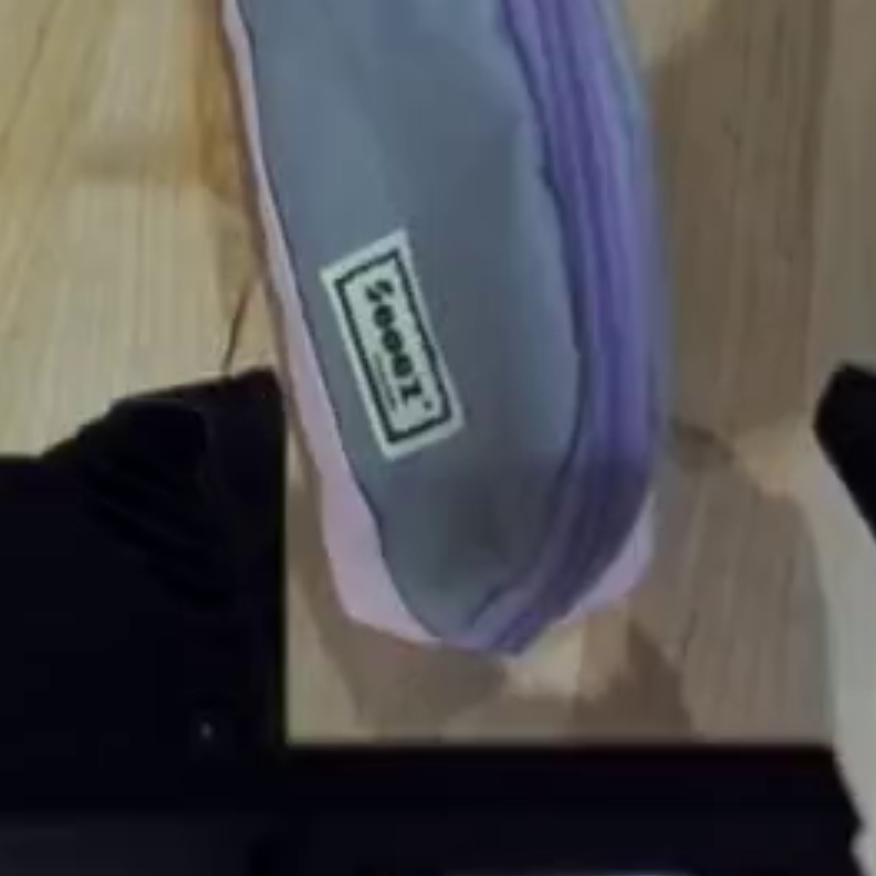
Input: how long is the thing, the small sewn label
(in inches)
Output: 1.5 inches
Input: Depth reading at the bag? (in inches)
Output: 8.3 inches
